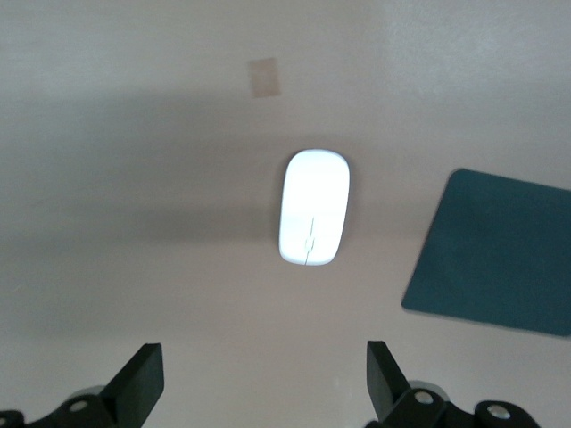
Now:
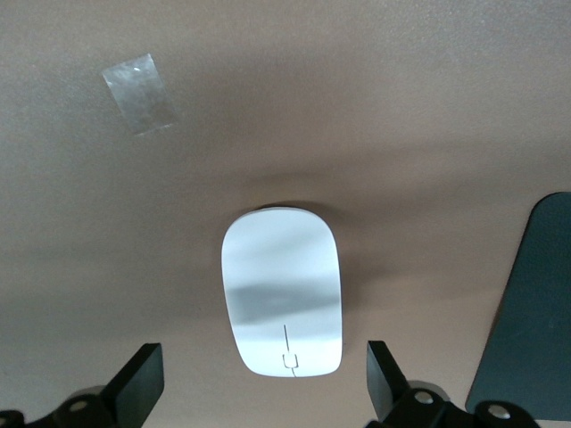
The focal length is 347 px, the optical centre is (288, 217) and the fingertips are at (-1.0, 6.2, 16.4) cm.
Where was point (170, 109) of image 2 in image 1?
[278, 88]
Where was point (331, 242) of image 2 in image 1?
[348, 173]
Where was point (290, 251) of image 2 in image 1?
[325, 174]
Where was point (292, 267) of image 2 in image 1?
[325, 183]
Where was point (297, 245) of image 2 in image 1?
[329, 171]
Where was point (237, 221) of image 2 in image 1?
[298, 153]
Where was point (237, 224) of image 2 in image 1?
[298, 155]
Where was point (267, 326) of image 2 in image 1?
[302, 218]
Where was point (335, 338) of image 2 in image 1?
[337, 232]
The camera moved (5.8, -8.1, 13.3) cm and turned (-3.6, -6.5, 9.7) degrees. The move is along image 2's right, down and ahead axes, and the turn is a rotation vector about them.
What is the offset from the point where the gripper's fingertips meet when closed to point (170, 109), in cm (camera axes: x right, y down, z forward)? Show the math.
Same point in image 1: (278, 88)
Lens distortion: small
Without the rotation = (278, 88) rotated by (3.6, 6.5, -9.7) degrees = (293, 63)
Disparity in x = 293 − 170 = 123 px
Pixels from centre = 293 − 288 = 5 px
Depth = (focal length × move right − pixels from centre × move ahead) ÷ disparity = (347 × 5.8 − 5 × 13.3) ÷ 123 = (2012.6 − 66.5) ÷ 123 = 1946.1 ÷ 123 = 15.8 cm
Right of the camera = (x − centre x) × depth ÷ focal length = (170 − 288) × 15.8 ÷ 347 = -5.4 cm
Down from the camera = (y − centre y) × depth ÷ focal length = (109 − 217) × 15.8 ÷ 347 = -4.9 cm
Offset = (right, down, depth) − fingertips = (-5.4, -4.9, 15.8) − (-1.0, 6.2, 16.4) = (-4.4, -11.1, -0.6) cm
Between the fingers? no
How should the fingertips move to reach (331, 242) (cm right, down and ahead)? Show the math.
Same point in image 1: (348, 173)
Lens distortion: small
Without the rotation = (348, 173) rotated by (3.6, 6.5, -9.7) degrees = (380, 136)
Disparity in y = 136 − 242 = -106 px
Pixels from centre = 136 − 217 = -81 px
Depth = (focal length × move down − pixels from centre × move ahead) ÷ disparity = (347 × (-8.1) − (-81) × 13.3) ÷ (-106) = (-2810.7 − (-1077.3)) ÷ (-106) = -1733.4 ÷ (-106) = 16.4 cm
Right of the camera = (x − centre x) × depth ÷ focal length = (331 − 288) × 16.4 ÷ 347 = 2.0 cm
Down from the camera = (y − centre y) × depth ÷ focal length = (242 − 217) × 16.4 ÷ 347 = 1.2 cm
Offset = (right, down, depth) − fingertips = (2.0, 1.2, 16.4) − (-1.0, 6.2, 16.4) = (3.0, -5.0, 0.0) cm
Between the fingers? no
